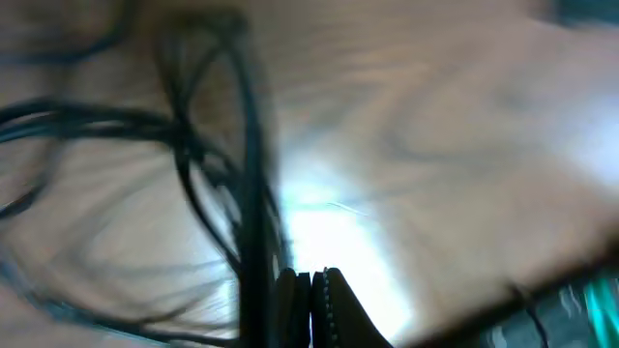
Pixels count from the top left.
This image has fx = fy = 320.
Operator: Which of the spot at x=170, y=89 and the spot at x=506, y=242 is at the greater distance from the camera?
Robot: The spot at x=506, y=242
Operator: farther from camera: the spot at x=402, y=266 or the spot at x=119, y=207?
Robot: The spot at x=402, y=266
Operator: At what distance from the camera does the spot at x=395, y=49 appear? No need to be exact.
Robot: 198 millimeters
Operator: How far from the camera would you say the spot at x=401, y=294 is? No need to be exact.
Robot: 237 millimeters
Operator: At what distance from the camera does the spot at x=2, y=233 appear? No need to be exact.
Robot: 172 millimeters
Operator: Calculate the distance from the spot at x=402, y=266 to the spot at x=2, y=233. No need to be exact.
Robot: 248 millimeters
